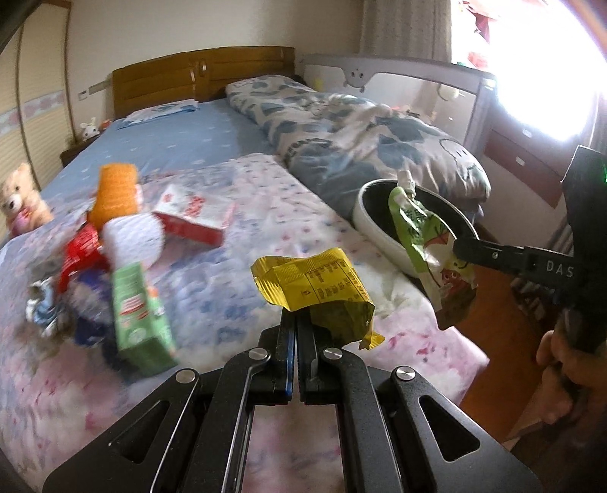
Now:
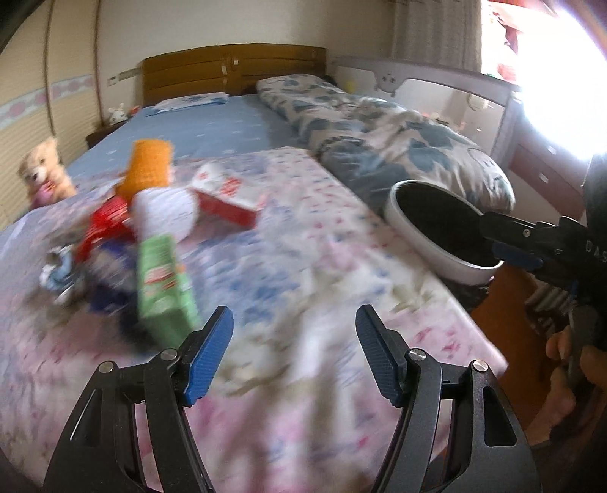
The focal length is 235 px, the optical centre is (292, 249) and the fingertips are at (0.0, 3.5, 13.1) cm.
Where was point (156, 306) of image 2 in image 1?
[132, 336]
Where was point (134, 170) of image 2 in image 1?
[102, 197]
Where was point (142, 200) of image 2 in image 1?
[111, 230]
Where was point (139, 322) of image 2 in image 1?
[118, 353]
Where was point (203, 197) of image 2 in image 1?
[168, 220]
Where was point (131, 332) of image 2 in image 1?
[114, 360]
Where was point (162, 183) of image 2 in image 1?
[130, 208]
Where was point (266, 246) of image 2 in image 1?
[235, 263]
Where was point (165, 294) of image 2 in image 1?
[139, 324]
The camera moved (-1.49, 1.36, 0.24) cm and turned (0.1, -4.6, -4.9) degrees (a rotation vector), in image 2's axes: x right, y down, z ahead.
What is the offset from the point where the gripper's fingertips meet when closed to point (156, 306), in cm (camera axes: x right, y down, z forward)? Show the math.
In image 1: (132, 336)
Lens distortion: too large to triangulate
Depth by eye ≈ 12.4 cm
Right of the camera ≈ -8.4 cm
Down from the camera ≈ 3.5 cm
From the fingertips = (right, down, depth) - fingertips = (-8.4, 3.5, 12.4) - (0.0, 3.5, 13.1) = (-8.4, 0.0, -0.7) cm
Would the fingertips close on that exact spot? no
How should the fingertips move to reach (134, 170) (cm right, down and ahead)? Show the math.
In image 1: (102, 197)
Lens distortion: large, but it mostly cancels out here
Corrected for the turn = (102, 197) rotated by (-0.1, 4.6, 4.9) degrees = (136, 186)
Shift in y = 186 - 170 = 16 px
Pixels from centre = 186 - 249 = -63 px
Depth = (focal length · move down - pixels from centre · move ahead) / shift = (235 · 1.36 - (-63) · 0.24) / 16 = (319.6 - (-15.12)) / 16 = 334.72 / 16 = 20.9 cm
Right of the camera ≈ -17.8 cm
Down from the camera ≈ -8.8 cm
From the fingertips = (right, down, depth) - fingertips = (-17.8, -8.8, 20.9) - (0.0, 3.5, 13.1) = (-17.8, -12.3, 7.8) cm
Would the fingertips close on that exact spot? no
